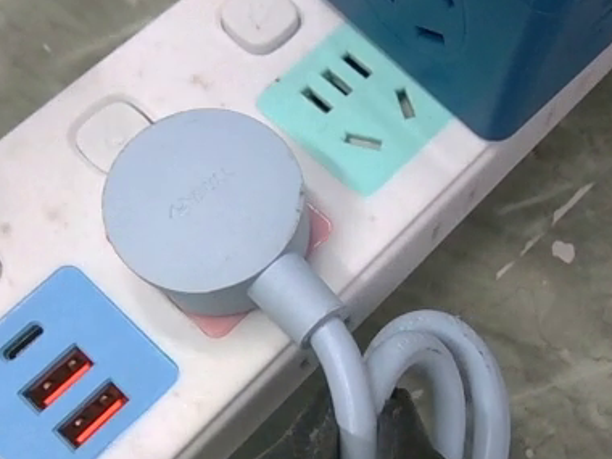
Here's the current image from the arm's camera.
Would the round grey-blue plug be in the half of this photo touching the neighbouring image if the neighbour went on the right?
Options: yes | no
no
Relative to the round grey-blue plug, is steering to the right a move toward or away from it?
Options: toward | away from
away from
